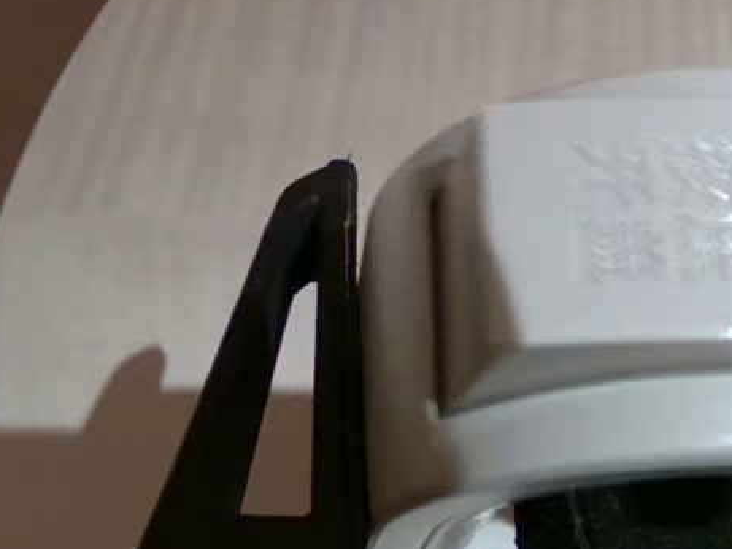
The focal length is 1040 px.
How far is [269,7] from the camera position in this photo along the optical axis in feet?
1.061

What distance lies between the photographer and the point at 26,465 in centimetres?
25.3

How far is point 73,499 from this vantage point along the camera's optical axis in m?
0.250

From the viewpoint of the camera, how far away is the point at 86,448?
0.256 metres

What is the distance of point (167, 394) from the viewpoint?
26.5 cm

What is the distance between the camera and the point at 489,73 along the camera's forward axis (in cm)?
32.8

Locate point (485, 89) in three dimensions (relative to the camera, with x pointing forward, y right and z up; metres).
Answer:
(0.325, 0.037, 0.058)

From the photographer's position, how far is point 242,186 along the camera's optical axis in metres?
0.294

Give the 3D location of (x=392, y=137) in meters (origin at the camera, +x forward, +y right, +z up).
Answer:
(0.310, 0.008, 0.041)

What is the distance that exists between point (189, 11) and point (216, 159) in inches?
2.12

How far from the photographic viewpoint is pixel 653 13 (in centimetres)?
34.6

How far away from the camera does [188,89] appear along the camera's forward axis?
0.306m

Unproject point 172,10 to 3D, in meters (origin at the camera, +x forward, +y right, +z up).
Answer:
(0.317, -0.060, 0.082)
